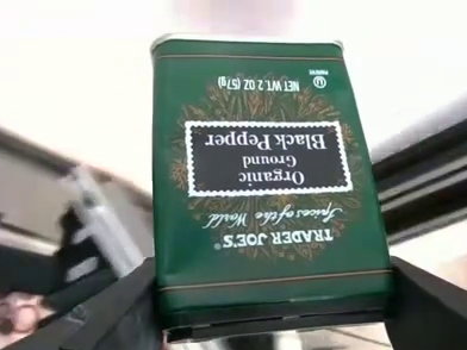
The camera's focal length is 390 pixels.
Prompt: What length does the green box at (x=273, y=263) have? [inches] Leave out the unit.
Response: 3

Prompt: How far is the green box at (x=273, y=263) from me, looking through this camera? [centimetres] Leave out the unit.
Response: 9

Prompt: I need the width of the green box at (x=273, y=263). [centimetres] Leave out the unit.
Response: 6

